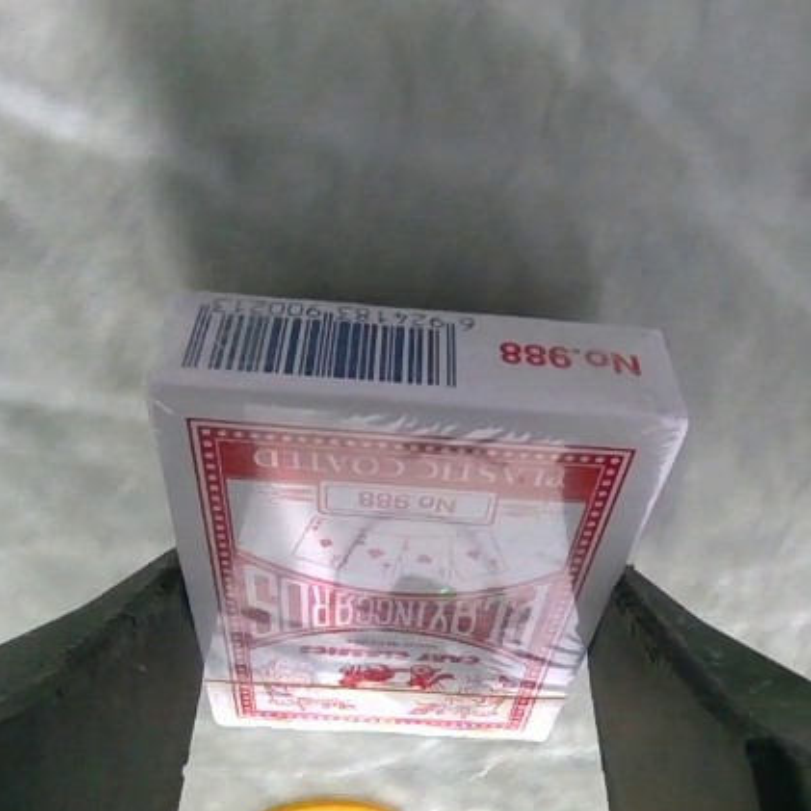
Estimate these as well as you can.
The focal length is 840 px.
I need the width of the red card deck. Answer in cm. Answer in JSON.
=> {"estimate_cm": 6.4}
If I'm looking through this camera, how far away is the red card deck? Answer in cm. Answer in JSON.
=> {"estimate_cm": 10.5}
